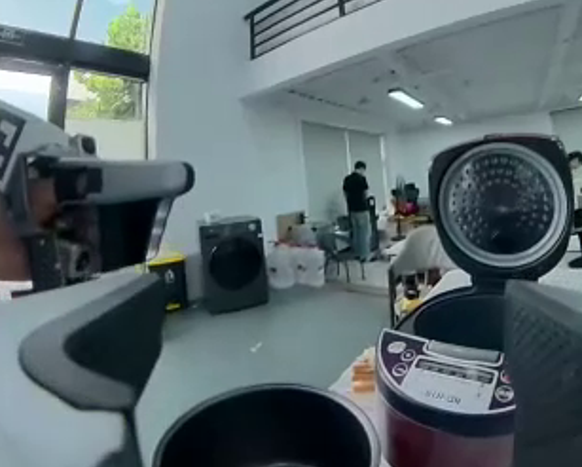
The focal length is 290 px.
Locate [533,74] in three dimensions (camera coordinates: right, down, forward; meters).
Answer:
(3.743, -2.201, 2.975)

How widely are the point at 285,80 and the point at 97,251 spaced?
3332 millimetres

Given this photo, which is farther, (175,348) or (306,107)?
(306,107)

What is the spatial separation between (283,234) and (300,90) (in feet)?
7.367

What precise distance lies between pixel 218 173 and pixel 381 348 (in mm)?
3430

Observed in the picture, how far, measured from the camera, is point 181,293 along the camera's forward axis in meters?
2.944

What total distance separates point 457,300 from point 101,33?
152.27 inches

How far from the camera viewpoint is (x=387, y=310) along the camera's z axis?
2.685m

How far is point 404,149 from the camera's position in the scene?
672.8cm

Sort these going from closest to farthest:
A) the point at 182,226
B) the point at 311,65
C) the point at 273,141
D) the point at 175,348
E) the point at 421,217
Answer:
1. the point at 175,348
2. the point at 311,65
3. the point at 182,226
4. the point at 273,141
5. the point at 421,217

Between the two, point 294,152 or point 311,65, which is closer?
point 311,65

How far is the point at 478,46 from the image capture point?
237.7 cm

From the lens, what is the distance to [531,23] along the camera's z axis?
174.5 cm

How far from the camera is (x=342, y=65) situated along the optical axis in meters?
2.565

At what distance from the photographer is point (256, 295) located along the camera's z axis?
2.985 m

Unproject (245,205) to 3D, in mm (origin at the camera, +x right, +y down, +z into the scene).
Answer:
(-610, -352, 3849)

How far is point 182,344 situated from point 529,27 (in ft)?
14.565

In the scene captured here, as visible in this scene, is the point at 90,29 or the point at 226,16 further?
the point at 226,16

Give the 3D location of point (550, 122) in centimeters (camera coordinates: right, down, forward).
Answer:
(565.6, -204.7, 439.8)

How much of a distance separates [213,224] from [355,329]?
153.9 cm

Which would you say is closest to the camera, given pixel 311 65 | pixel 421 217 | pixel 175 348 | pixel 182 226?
pixel 175 348

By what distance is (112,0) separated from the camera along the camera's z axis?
238.5 cm

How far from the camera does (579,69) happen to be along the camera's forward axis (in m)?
2.520
